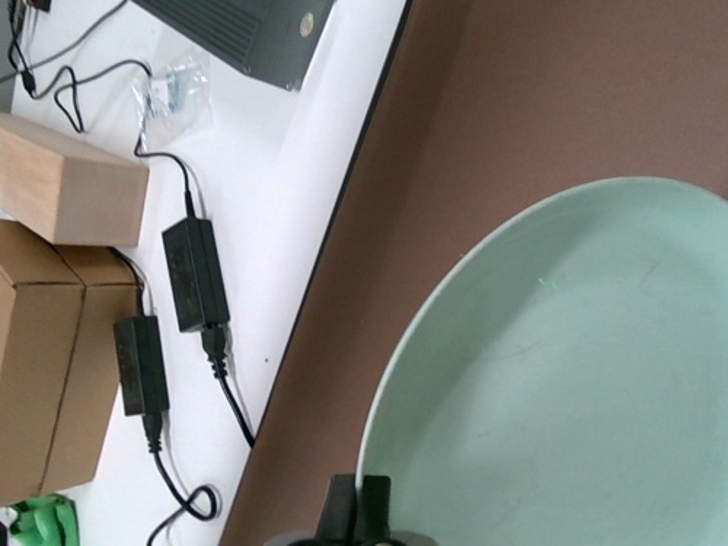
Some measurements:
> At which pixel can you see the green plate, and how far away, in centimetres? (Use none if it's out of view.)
(x=606, y=406), 18.4 cm
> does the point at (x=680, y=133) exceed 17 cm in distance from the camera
yes
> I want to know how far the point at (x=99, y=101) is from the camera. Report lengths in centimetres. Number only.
69.9
